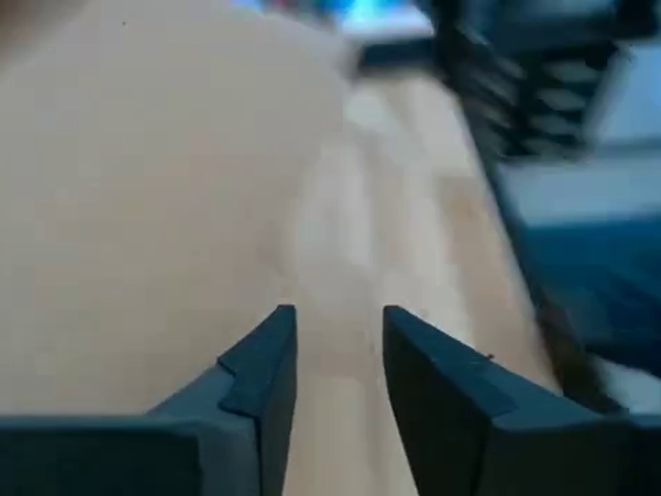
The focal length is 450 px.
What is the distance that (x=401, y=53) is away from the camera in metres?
0.63

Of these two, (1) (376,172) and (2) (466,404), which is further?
(1) (376,172)

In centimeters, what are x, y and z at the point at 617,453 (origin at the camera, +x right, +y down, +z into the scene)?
(2.4, 1.7, 3.9)

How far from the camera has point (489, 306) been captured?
0.39 metres

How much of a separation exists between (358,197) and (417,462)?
1.333ft

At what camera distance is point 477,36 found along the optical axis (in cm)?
58.9

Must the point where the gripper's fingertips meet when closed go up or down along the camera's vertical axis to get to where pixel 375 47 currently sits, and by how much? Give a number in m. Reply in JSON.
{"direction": "up", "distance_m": 0.305}

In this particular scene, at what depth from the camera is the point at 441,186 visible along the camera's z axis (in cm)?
48.0

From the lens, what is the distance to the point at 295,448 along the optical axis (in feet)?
1.04

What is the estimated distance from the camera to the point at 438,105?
570mm

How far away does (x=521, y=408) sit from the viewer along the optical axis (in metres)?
0.06

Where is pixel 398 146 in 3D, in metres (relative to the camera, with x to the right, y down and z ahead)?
(0.078, -0.118, 0.527)

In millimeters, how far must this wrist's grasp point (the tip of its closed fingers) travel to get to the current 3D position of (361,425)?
244

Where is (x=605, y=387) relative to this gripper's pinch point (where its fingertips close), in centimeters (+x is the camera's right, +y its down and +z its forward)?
(18.1, 7.4, 19.8)

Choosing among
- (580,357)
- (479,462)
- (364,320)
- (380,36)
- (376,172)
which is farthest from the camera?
(380,36)

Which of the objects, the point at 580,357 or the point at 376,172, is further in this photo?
the point at 376,172

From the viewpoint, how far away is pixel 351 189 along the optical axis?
19.21 inches

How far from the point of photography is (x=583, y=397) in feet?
1.02

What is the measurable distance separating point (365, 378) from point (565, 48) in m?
0.51

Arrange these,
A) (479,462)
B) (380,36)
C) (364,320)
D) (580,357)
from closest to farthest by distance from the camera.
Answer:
(479,462), (580,357), (364,320), (380,36)

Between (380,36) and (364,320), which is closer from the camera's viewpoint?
(364,320)

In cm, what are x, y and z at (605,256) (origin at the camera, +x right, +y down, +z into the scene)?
(30.5, 1.0, 51.4)

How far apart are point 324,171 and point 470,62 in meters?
0.27

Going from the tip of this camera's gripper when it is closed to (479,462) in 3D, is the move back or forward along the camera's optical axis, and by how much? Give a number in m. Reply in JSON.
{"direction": "back", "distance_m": 0.048}

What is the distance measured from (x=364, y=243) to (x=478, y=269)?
10.7cm

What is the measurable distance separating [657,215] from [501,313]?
291 millimetres

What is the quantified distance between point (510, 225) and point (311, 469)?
11.34 inches
